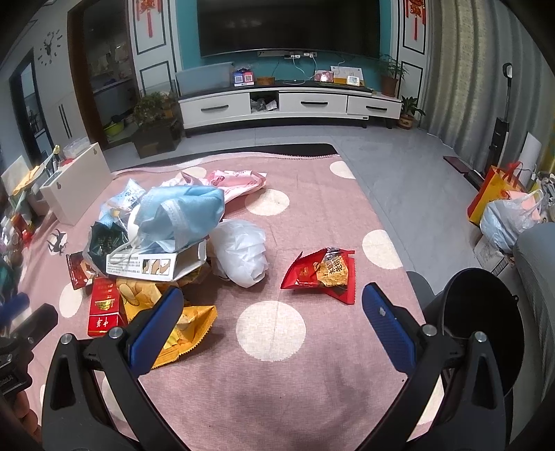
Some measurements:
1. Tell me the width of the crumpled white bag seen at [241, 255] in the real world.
Something like 5.3 centimetres.
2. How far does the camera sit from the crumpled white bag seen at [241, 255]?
It's 20.6 centimetres away.
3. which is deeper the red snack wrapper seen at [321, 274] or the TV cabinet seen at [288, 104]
The TV cabinet lies farther out.
